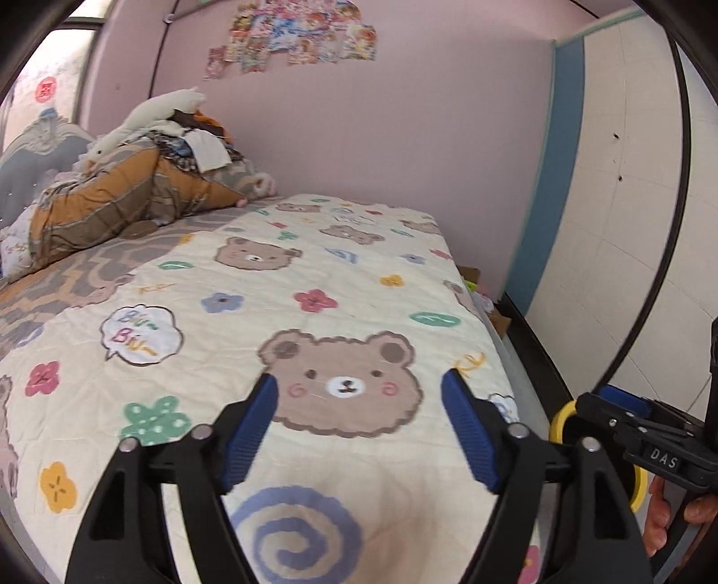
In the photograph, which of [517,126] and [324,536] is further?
[517,126]

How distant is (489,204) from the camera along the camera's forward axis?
154.4 cm

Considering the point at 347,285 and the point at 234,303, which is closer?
the point at 234,303

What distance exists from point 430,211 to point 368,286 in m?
1.236

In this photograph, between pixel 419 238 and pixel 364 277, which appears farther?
pixel 419 238

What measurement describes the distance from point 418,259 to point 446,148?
1076 mm

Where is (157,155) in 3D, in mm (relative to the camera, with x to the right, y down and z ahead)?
(-858, -636, 806)

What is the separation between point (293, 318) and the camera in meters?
0.457

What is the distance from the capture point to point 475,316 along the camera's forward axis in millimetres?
566

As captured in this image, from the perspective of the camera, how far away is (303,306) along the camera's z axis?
1.649 ft

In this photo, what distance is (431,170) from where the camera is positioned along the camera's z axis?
4.918 ft

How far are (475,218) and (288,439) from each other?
1727 mm

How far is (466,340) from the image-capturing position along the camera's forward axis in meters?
0.473

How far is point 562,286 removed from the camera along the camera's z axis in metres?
1.114

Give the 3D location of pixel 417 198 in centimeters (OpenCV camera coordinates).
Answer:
(36.2, -66.2, 160.0)

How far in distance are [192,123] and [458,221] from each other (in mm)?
1693

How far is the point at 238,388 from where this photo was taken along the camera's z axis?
0.308 meters
